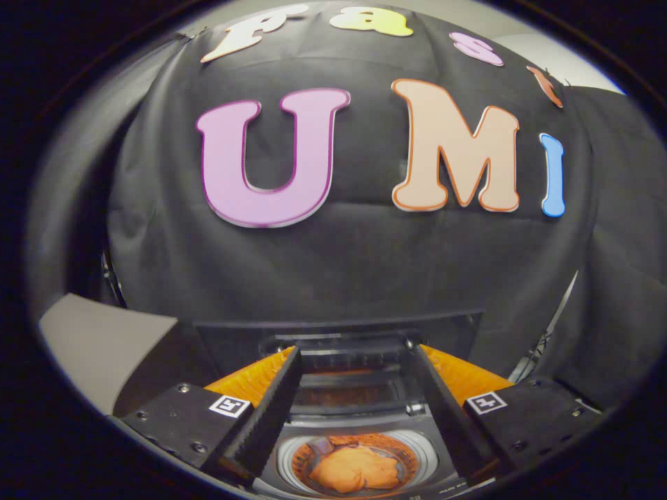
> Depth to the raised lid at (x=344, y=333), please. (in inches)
9.1 in
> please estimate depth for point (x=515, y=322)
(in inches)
19.4 in
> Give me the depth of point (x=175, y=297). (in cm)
44.7 cm
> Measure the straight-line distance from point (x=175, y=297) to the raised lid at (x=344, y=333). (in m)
0.457 m
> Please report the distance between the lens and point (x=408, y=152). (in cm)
35.5 cm
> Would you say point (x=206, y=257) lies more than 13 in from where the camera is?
yes
